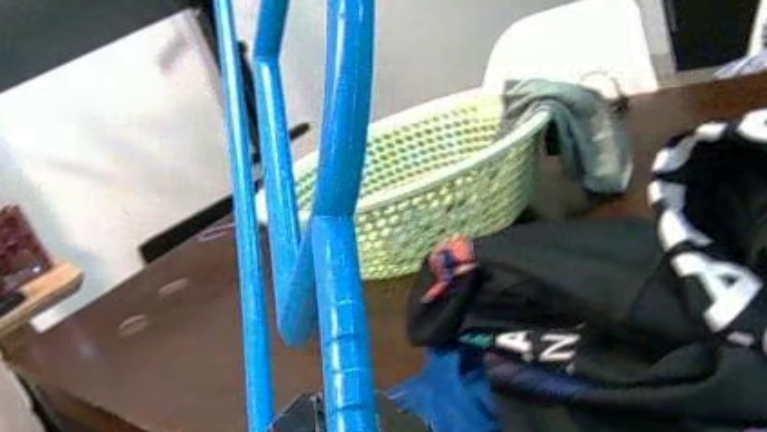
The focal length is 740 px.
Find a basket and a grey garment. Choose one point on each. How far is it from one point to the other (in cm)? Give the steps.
Basket: pixel (443, 180), depth ≈ 55.5 cm
Grey garment: pixel (592, 137), depth ≈ 61.5 cm
Difference across the image ≈ 14.6 cm
Depth difference = 61.5 - 55.5 = 6.0 cm
Distance = sqrt(difference across the image^2 + depth difference^2) = sqrt(14.6^2 + 6.0^2) = 15.8 cm
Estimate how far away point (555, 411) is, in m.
0.30
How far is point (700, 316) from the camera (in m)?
0.26
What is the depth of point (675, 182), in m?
0.28
